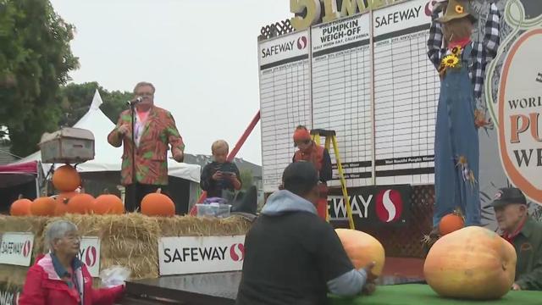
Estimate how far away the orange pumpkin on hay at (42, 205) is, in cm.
559.4
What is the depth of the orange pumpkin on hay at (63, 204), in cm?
551.2
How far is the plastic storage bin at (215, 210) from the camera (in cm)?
535.5
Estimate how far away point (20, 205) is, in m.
6.227
